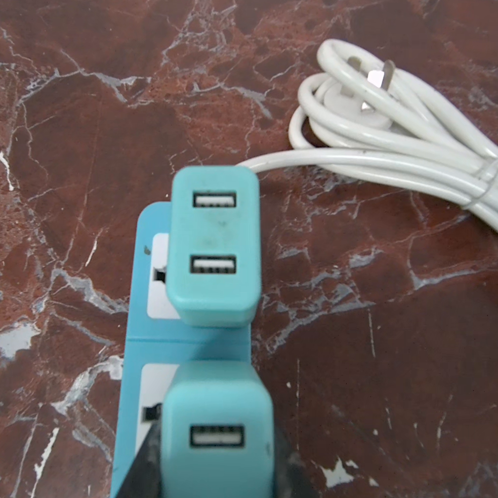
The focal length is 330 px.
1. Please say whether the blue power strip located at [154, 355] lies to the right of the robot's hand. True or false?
false
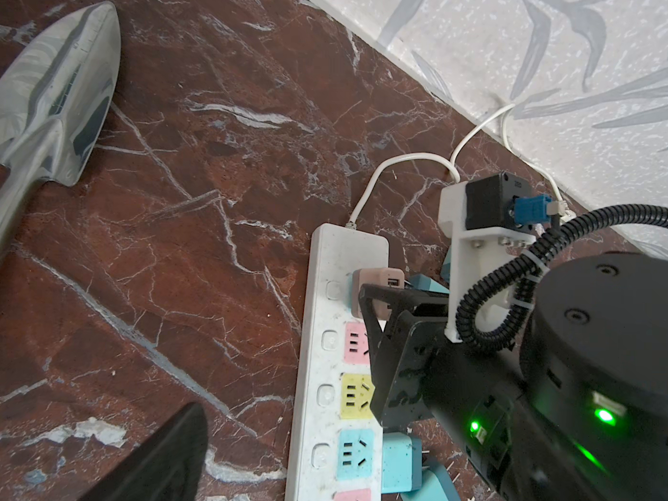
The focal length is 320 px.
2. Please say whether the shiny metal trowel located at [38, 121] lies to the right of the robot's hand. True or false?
false
